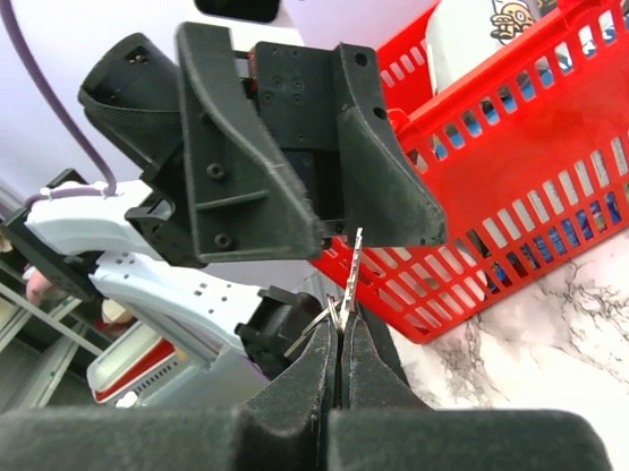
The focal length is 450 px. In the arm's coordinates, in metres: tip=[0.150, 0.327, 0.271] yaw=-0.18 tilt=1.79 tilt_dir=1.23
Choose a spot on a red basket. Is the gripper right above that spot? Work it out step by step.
Red basket: pixel (570, 163)
Where the gripper would land: below the picture
Gap right in the picture ≈ 0.133 m
Gap up in the picture ≈ 0.247 m
Picture right, in the arm's axes = (cos(yaw), sin(yaw)) = (cos(-0.18), sin(-0.18)) = (0.984, -0.179)
Picture up, in the arm's axes = (-sin(yaw), cos(yaw)) = (0.179, 0.984)
Move = gap right * picture right + gap up * picture up = 0.133 * (0.984, -0.179) + 0.247 * (0.179, 0.984) = (0.175, 0.219) m
New position = tip + move = (0.150, 0.327) + (0.175, 0.219) = (0.325, 0.546) m
Length of the move = sqrt(0.175^2 + 0.219^2) = 0.280 m
Lined up (within 0.02 m)? 0.280 >= 0.02, so no
